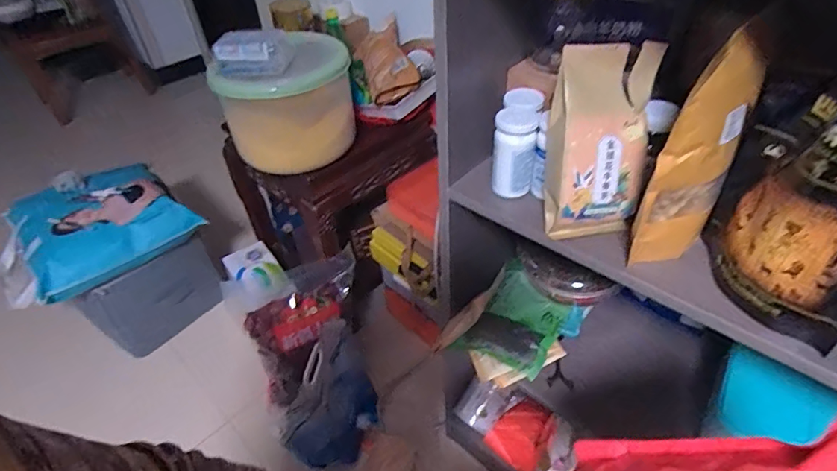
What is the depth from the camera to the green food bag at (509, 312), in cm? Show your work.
Opposite edges: (521, 263), (449, 346)
Physical size across the line of sight ≈ 19.3 cm
Apparent size = √((521 − 449)² + (346 − 263)²) = 110 px
Focal length ≈ 470 px
Distance = focal length × physical size ÷ apparent size = 470 × 19.3 ÷ 110 = 82.5 cm
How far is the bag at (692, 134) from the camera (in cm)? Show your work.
Opposite edges: (745, 25), (648, 262)
Physical size across the line of sight ≈ 24.5 cm
Apparent size = √((745 − 648)² + (262 − 25)²) = 256 px
Distance = focal length × physical size ÷ apparent size = 470 × 24.5 ÷ 256 = 45.0 cm
